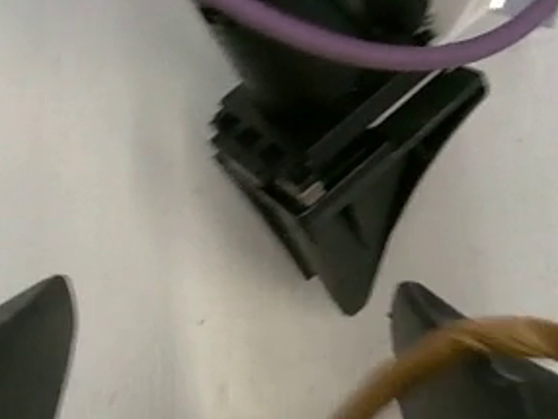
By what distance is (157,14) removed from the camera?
406 millimetres

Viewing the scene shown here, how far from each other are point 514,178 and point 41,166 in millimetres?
252

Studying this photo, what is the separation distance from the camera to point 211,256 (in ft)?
1.270

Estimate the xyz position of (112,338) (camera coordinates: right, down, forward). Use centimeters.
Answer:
(-8.1, 6.3, 37.1)

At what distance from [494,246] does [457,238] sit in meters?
0.021

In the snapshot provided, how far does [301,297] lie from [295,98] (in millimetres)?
130

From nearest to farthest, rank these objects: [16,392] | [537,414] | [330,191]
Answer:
[537,414]
[16,392]
[330,191]

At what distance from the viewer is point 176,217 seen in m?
0.388

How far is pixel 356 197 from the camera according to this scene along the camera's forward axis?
0.988 ft

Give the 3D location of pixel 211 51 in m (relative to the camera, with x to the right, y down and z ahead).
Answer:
(-0.036, -0.084, 0.408)

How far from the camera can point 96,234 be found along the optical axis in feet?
1.243

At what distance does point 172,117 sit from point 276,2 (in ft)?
0.493

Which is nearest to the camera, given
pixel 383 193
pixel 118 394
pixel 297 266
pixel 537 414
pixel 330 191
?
pixel 537 414

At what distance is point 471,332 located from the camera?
4.60 inches

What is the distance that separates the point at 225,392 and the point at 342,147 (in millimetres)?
150

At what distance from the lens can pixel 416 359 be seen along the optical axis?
0.418ft

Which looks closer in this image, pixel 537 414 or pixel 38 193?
pixel 537 414

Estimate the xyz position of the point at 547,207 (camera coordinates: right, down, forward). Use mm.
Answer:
(148, -1, 425)

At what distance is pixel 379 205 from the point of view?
32.5 cm

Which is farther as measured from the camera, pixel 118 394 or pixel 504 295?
pixel 504 295

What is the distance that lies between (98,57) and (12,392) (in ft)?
1.013

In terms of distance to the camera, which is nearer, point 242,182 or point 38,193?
point 242,182

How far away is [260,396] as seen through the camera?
37.8 centimetres
